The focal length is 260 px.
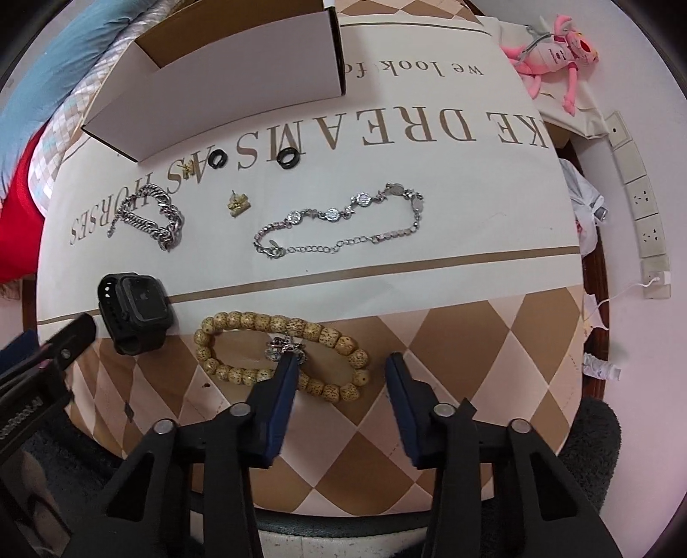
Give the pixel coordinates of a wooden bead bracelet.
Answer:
(241, 320)

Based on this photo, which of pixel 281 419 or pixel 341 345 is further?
pixel 341 345

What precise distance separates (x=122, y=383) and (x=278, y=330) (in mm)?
150

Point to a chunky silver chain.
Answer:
(150, 219)

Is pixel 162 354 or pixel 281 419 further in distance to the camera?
pixel 162 354

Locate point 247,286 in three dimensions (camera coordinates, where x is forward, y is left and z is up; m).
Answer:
(0.139, 0.052, 0.003)

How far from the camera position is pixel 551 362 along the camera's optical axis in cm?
12.0

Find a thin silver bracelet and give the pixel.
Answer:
(339, 223)

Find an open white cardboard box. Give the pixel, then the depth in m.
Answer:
[223,86], 0.112 m

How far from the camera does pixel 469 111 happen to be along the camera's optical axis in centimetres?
13.2

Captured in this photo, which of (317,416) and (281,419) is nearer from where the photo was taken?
(281,419)

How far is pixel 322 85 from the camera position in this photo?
12.8cm

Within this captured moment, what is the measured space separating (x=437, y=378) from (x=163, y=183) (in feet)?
0.723

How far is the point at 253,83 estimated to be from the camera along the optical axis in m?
0.116

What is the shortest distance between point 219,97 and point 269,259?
0.113 metres

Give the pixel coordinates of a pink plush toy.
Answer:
(554, 52)

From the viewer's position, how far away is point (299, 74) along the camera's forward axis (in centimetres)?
11.6

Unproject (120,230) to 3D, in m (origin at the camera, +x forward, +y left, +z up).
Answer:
(0.153, 0.177, 0.050)

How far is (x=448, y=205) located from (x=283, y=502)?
0.689 feet

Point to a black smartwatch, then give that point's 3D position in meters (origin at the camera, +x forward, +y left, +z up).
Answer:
(138, 309), at (0.117, 0.115, -0.010)

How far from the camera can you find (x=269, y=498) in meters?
0.132

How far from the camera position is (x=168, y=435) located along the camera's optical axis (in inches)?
2.37

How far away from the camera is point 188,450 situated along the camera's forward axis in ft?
0.203
